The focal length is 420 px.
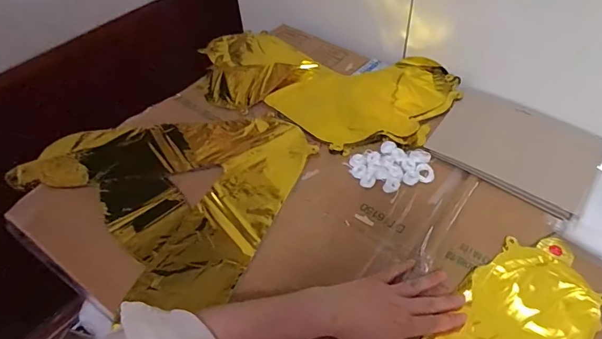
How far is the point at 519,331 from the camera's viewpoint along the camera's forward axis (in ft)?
1.40

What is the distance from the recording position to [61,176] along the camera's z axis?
2.022ft

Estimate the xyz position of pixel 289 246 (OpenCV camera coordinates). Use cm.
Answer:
(-1.3, 9.3, 50.8)

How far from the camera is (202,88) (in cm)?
71.5

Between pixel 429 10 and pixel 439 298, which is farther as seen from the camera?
pixel 429 10

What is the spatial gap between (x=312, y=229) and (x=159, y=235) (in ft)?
0.62

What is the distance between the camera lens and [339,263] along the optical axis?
492mm

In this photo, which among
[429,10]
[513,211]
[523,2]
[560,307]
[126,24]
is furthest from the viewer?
[126,24]

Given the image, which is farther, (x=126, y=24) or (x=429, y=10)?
(x=126, y=24)

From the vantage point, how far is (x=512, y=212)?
0.53m

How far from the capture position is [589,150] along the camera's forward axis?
0.60m

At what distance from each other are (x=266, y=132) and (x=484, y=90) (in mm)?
351

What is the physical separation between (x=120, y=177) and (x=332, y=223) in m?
0.31

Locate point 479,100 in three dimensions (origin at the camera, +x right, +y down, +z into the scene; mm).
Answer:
(287, -112, 662)

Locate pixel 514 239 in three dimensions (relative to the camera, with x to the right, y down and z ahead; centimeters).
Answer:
(25.8, 8.4, 49.1)

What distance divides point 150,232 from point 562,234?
50.8 centimetres

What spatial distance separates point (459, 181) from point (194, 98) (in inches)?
17.04

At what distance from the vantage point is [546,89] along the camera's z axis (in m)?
0.61

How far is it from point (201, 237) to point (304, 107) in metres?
0.26

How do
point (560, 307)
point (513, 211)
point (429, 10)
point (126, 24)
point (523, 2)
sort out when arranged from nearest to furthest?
1. point (560, 307)
2. point (513, 211)
3. point (523, 2)
4. point (429, 10)
5. point (126, 24)

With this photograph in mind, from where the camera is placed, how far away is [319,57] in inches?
30.61

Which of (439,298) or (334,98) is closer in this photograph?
(439,298)

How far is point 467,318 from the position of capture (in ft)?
1.44
